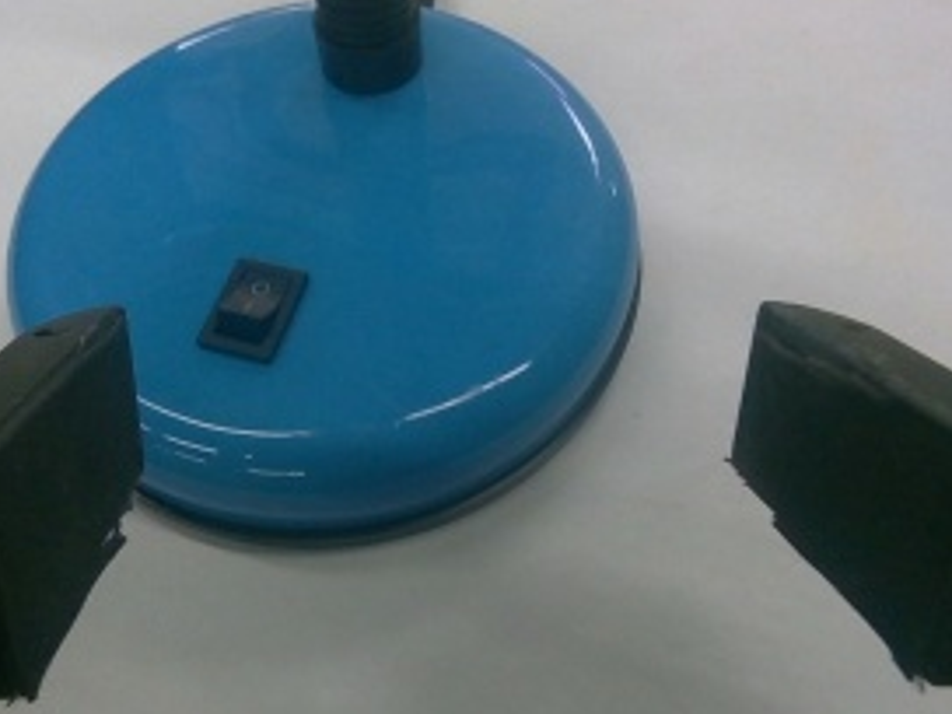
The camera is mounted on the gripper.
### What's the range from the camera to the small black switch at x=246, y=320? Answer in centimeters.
14.1 centimeters from the camera.

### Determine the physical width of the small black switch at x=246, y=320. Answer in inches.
Close to 0.5 inches.

